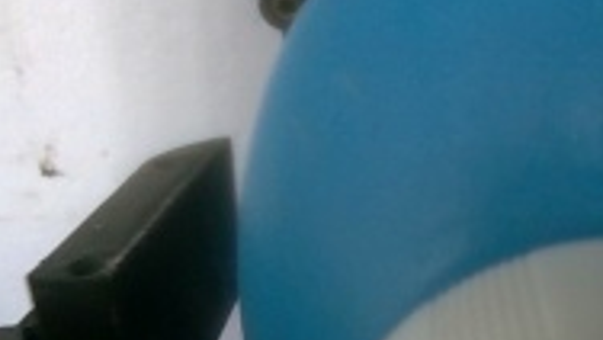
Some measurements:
closer one (the surface at column 527, row 65, the surface at column 184, row 133)	The surface at column 527, row 65
Distance (the surface at column 24, row 261, the surface at column 91, row 309)	25 cm
the surface at column 492, row 165 camera depth	6 cm
extra depth of the surface at column 4, row 178 over the surface at column 200, row 319	20 cm
the surface at column 527, row 65 to the surface at column 184, row 133 straight line	22 cm
camera depth of the surface at column 24, row 261	31 cm
dist the surface at column 492, row 165 to the surface at column 4, row 178	27 cm
range to the surface at column 91, row 309	8 cm
